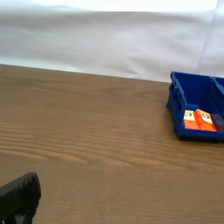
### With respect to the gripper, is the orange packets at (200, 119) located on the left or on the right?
right

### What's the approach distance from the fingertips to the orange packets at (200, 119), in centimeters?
29.2 cm

